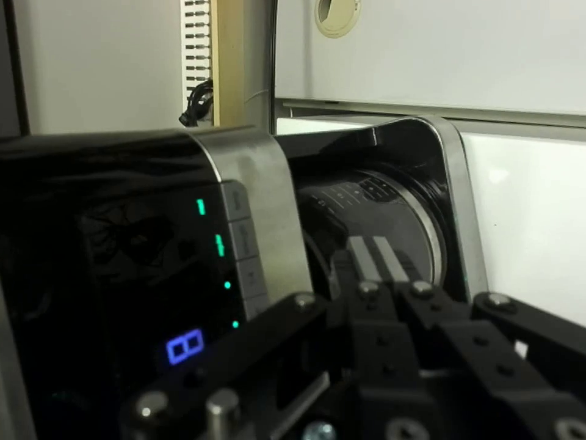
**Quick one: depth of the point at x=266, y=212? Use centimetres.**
18.8 cm.

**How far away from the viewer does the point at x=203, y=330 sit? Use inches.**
6.3 in.

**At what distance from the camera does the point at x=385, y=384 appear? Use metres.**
0.085 m.

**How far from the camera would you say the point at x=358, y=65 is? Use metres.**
0.578 m.

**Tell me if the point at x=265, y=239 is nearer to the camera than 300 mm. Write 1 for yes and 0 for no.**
1

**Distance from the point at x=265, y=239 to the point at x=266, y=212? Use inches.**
0.4 in.

